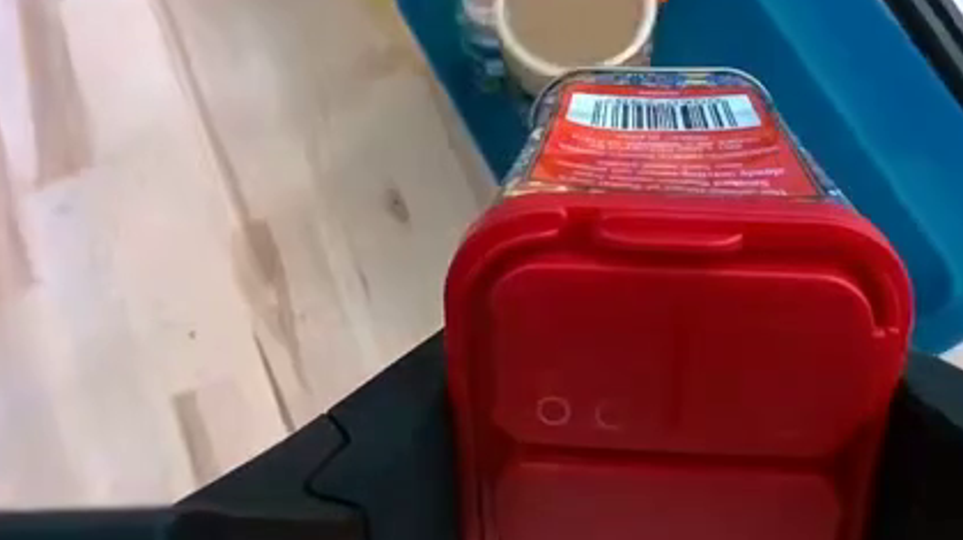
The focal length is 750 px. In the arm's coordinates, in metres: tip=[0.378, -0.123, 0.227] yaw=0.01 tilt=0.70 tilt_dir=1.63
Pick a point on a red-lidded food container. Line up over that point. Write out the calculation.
Red-lidded food container: at (665, 281)
Going straight down, the gripper lands at: (662, 357)
Gap right in the picture: about -0.002 m
Gap up in the picture: about 0.001 m
Picture right, in the arm's axes = (cos(yaw), sin(yaw)) = (cos(0.01), sin(0.01)) = (1.000, 0.010)
Picture up, in the arm's axes = (-sin(yaw), cos(yaw)) = (-0.010, 1.000)
Move = gap right * picture right + gap up * picture up = -0.002 * (1.000, 0.010) + 0.001 * (-0.010, 1.000) = (-0.002, 0.001) m
New position = tip + move = (0.378, -0.123) + (-0.002, 0.001) = (0.376, -0.122) m
Length of the move = sqrt((-0.002)^2 + 0.001^2) = 0.002 m
Lined up to begin with (within 0.02 m)? 0.002 < 0.02, so yes
